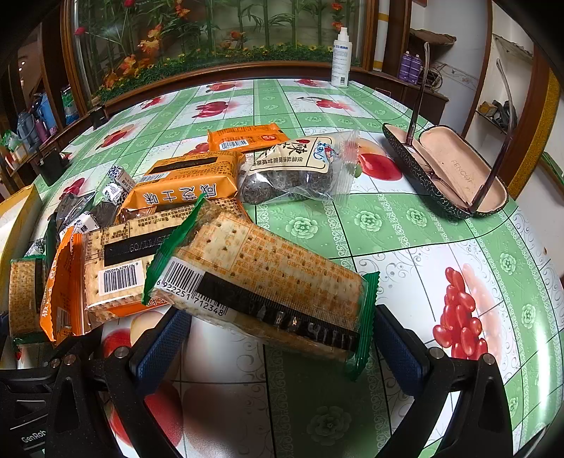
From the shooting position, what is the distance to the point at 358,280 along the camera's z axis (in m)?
0.107

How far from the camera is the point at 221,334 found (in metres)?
0.108

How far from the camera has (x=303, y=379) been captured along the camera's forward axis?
0.308ft

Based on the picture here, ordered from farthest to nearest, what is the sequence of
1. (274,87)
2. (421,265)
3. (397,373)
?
1. (274,87)
2. (421,265)
3. (397,373)

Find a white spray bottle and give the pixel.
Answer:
[341, 60]

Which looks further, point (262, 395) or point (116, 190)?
point (116, 190)

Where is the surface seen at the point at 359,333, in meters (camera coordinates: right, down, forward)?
(0.039, 0.044, 0.094)

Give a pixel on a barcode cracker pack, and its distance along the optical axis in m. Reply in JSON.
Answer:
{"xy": [120, 267], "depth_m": 0.090}

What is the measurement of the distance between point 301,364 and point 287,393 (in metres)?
0.017

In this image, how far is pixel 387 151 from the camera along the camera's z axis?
0.742ft

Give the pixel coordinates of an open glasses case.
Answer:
(454, 175)

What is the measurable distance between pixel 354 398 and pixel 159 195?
0.575 feet

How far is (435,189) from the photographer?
143 millimetres

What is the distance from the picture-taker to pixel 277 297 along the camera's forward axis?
0.088 metres

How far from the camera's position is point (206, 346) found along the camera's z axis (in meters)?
0.104

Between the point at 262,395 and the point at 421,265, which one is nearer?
the point at 262,395

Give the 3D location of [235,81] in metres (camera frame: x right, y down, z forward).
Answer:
(-0.113, -0.429, 0.449)

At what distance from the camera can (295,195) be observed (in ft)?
0.558

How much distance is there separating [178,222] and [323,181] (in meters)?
0.105

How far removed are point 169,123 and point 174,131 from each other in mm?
52
